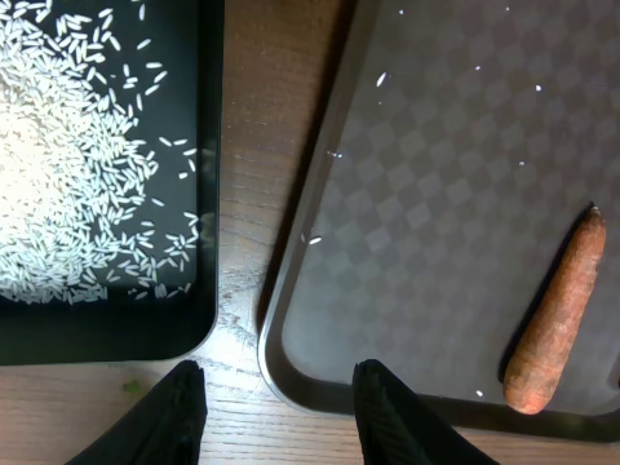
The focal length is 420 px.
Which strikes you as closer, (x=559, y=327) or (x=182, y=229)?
(x=182, y=229)

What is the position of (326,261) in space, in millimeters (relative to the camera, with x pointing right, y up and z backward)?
(8, -16, -228)

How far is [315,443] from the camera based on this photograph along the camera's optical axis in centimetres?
27.0

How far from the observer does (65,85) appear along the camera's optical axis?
172mm

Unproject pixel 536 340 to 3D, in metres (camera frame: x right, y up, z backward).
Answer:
(0.132, -0.063, -0.255)

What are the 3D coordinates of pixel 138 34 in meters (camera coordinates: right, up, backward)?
(-0.073, 0.085, -0.174)

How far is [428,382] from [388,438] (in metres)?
0.214

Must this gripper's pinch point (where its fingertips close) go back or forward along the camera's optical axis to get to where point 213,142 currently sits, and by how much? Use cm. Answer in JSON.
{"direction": "forward", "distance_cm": 9.6}

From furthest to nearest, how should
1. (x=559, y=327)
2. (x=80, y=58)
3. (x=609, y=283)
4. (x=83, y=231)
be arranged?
(x=609, y=283) → (x=559, y=327) → (x=83, y=231) → (x=80, y=58)

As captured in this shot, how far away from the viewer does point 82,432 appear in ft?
0.757

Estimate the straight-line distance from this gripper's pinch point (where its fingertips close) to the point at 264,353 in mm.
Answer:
144

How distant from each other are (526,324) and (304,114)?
0.192 metres

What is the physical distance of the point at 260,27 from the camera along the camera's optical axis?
0.612ft

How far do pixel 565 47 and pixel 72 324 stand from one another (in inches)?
11.06

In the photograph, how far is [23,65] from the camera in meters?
0.166

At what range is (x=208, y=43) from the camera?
0.593 ft

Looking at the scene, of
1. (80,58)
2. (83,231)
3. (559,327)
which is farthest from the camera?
(559,327)

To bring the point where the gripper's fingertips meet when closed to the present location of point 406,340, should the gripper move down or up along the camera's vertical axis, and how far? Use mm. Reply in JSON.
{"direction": "down", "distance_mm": 31}

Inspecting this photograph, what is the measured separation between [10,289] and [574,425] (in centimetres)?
36.5

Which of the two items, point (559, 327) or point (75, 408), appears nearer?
point (75, 408)

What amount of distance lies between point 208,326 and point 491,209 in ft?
0.541

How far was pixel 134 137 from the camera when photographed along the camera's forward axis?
18.6 cm

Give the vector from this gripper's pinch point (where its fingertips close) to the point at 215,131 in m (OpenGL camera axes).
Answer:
(-0.035, 0.080, -0.094)

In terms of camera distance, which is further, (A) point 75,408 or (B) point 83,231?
(A) point 75,408

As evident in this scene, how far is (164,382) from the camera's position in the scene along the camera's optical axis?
0.077m

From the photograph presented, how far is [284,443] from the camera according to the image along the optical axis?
0.868 feet

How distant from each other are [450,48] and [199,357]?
20.7 centimetres
